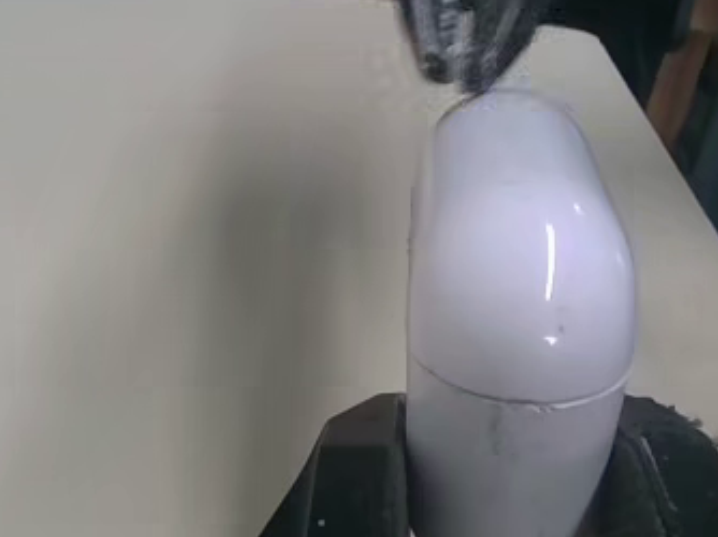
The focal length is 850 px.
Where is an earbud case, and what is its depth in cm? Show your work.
Position in the image: (517, 329)
Edge pixels: (409, 336), (634, 343)
Size in pixels = √((634 − 409)² + (343 − 336)²) = 225 px
Real size ≈ 1.9 cm
Distance from the camera = focal length × real size / size in pixels = 850 × 1.9 / 225 = 7.2 cm
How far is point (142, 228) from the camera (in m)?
0.26
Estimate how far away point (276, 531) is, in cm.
6.8
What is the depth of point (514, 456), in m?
0.07
